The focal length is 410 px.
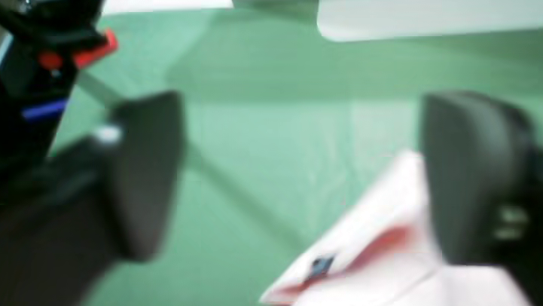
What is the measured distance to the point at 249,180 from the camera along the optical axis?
0.376m

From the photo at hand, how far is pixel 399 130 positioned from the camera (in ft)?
1.144

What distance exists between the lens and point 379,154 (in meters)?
0.345

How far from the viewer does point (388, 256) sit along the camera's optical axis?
0.302 m

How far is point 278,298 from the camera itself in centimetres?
31.9

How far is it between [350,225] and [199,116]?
0.197 metres

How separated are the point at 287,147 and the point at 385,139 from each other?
0.089m

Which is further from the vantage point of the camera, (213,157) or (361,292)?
(213,157)

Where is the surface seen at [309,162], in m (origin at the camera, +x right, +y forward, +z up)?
(0.034, 0.363, -0.008)

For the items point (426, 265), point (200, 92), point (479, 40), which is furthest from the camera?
point (200, 92)

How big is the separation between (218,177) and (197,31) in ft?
0.649

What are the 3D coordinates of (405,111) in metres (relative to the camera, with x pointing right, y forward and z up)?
(0.119, 0.354, 0.037)

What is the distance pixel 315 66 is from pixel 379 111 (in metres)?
0.086

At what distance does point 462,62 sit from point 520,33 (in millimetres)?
59

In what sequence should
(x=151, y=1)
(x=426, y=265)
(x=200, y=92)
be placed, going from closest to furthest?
(x=426, y=265) → (x=200, y=92) → (x=151, y=1)

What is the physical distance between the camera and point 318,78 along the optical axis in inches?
15.78

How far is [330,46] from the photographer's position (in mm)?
414

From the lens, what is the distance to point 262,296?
327mm

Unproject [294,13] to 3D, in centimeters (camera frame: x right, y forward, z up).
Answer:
(2.7, 45.2, 15.5)

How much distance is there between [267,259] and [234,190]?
2.83 inches

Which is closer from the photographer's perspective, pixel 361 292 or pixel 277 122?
pixel 361 292

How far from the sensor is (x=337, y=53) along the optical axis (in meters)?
0.408
